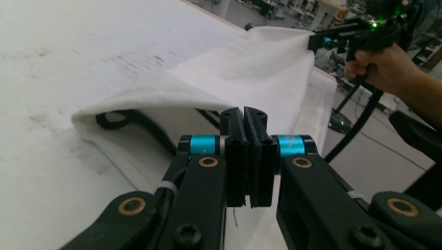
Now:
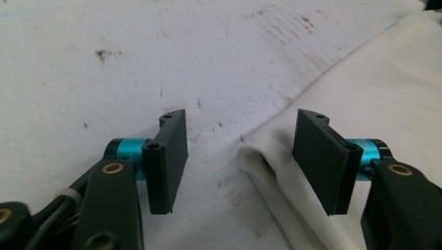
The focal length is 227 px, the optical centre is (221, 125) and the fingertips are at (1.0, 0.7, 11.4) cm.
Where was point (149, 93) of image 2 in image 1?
[17, 109]
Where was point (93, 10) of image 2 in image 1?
out of view
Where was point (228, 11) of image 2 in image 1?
[91, 59]
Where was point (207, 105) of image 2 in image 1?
[67, 112]
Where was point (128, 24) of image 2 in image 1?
[0, 73]
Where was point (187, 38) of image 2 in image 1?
[53, 76]
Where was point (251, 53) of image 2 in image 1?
[108, 81]
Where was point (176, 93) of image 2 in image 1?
[41, 107]
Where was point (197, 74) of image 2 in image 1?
[60, 96]
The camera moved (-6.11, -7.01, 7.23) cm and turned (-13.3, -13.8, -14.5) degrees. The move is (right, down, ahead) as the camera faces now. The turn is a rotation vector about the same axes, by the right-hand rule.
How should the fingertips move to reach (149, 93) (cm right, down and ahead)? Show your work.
In image 1: (17, 109)
Lens distortion: small
With the camera's turn undone = (17, 109) rotated by (13.3, 13.8, 14.5) degrees = (105, 21)
Shift in y = 21 - 93 = -72 px
Pixels from centre = 21 - 125 = -104 px
Depth = (focal length * move down - pixels from centre * move ahead) / shift = (227 * (-7.01) - (-104) * 7.23) / (-72) = (-1591.27 - (-751.92)) / (-72) = -839.35 / (-72) = 11.7 cm
Right of the camera = (x - centre x) * depth / focal length = (149 - 221) * 11.7 / 227 = -3.7 cm
Down from the camera = (y - centre y) * depth / focal length = (93 - 125) * 11.7 / 227 = -1.6 cm
Offset = (right, down, depth) - fingertips = (-3.7, -1.6, 11.7) - (1.0, 0.7, 11.4) = (-4.7, -2.3, 0.3) cm
Between the fingers? no
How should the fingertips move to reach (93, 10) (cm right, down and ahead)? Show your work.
In image 1: out of view, so can't triangulate
Depth ~ 13.6 cm
Right of the camera = (x - centre x) * depth / focal length = (93 - 221) * 13.6 / 227 = -7.7 cm
Down from the camera = (y - centre y) * depth / focal length = (10 - 125) * 13.6 / 227 = -6.9 cm
Offset = (right, down, depth) - fingertips = (-7.7, -6.9, 13.6) - (1.0, 0.7, 11.4) = (-8.7, -7.6, 2.2) cm
Between the fingers? no
